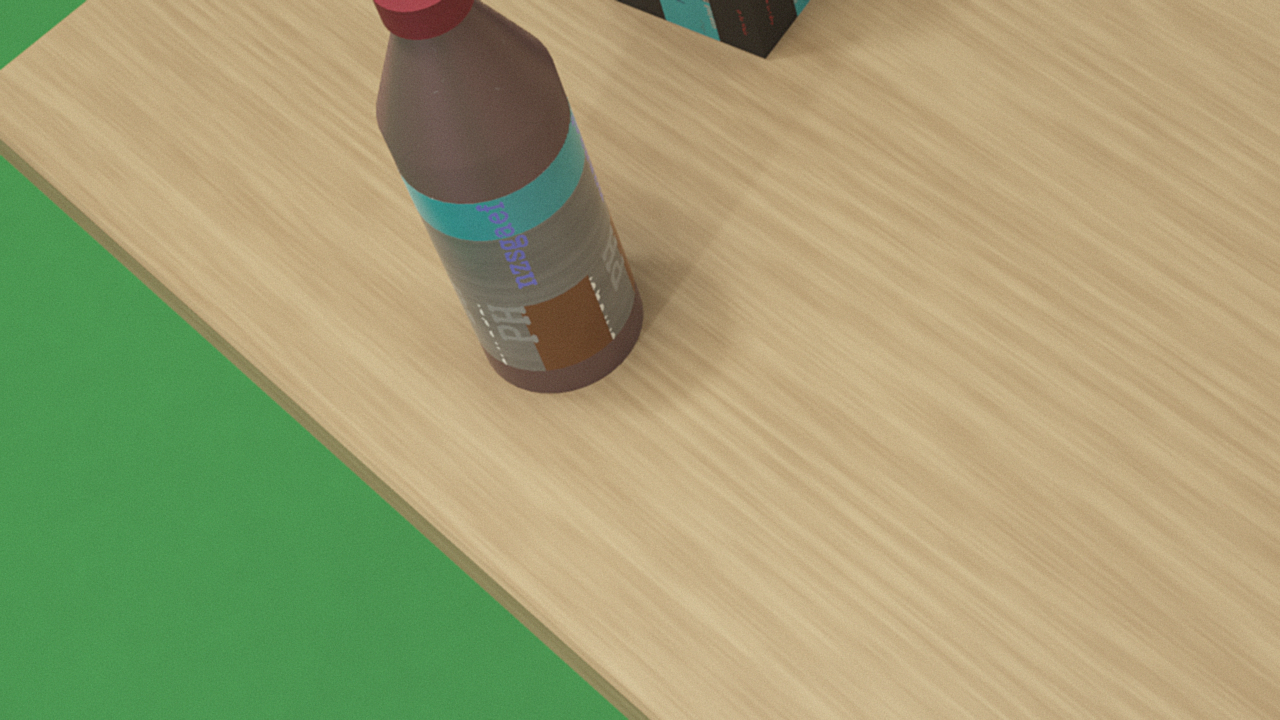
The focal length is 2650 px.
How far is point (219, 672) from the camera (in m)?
2.006
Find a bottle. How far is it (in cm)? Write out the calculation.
Location: (506, 192)
Edges: (420, 216), (587, 152)
Span in pixels = sqrt((587 - 420)**2 + (216 - 152)**2) = 179 px
Physical span ~ 5.8 cm
Distance from the camera = focal length * physical span / span in pixels = 2650 * 5.8 / 179 = 85.9 cm
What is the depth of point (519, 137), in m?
0.823
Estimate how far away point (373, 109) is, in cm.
102.2
